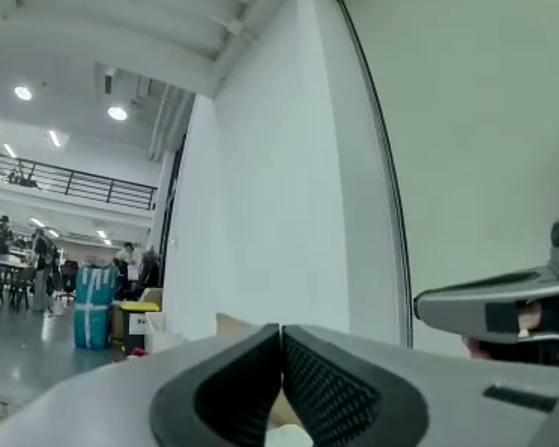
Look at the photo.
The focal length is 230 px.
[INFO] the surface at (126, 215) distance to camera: 5.8 m
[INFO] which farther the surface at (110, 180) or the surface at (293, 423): the surface at (110, 180)
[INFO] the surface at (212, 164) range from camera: 1.4 m
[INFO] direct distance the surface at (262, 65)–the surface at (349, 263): 1.2 m
